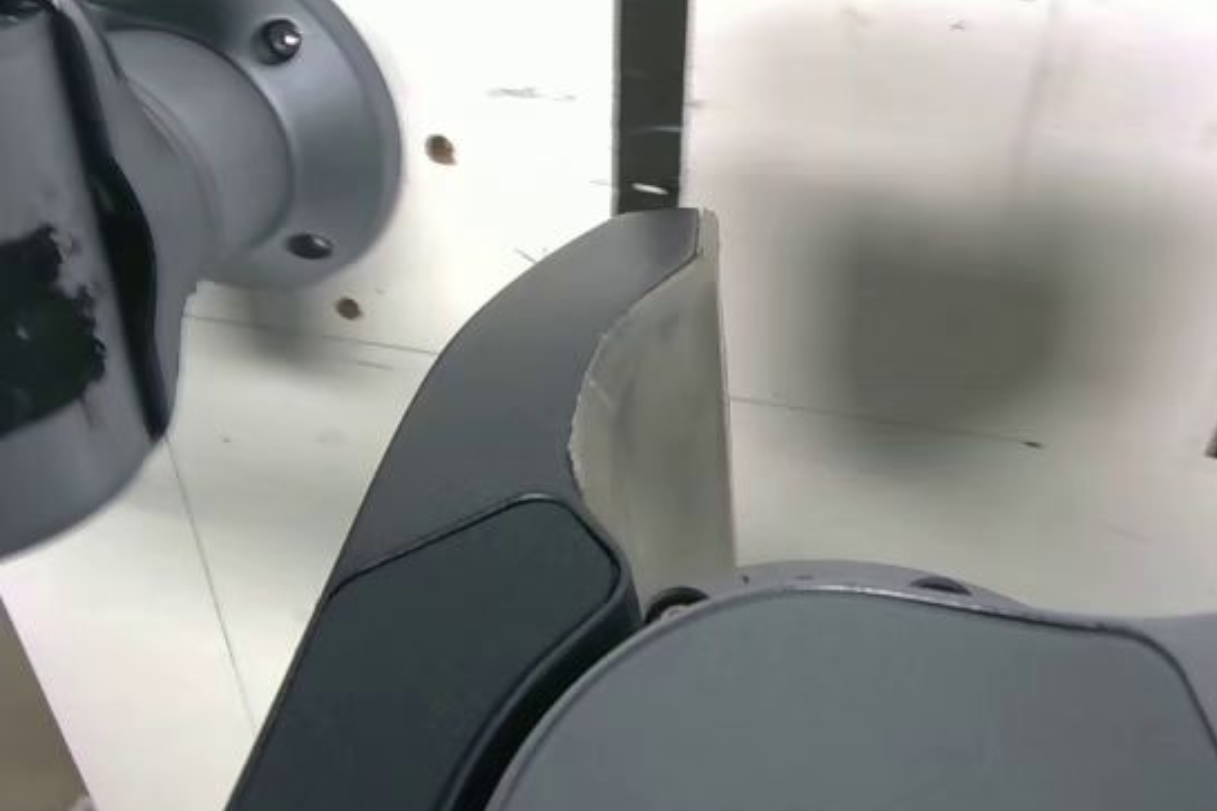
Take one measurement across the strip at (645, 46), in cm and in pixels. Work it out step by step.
Real size ≈ 2.0 cm
Endpoints: (615, 45), (689, 48)
Size in pixels = sqrt((689 - 615)^2 + (48 - 45)^2) = 74 px
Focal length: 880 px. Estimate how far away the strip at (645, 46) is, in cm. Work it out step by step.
Depth = focal length * real size / size in pixels = 880 * 2.0 / 74 = 23.8 cm
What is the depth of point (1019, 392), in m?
0.27
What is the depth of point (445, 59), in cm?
24.3
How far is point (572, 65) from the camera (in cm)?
23.9
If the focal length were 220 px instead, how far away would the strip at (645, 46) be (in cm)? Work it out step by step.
Depth = focal length * real size / size in pixels = 220 * 2.0 / 74 = 5.9 cm
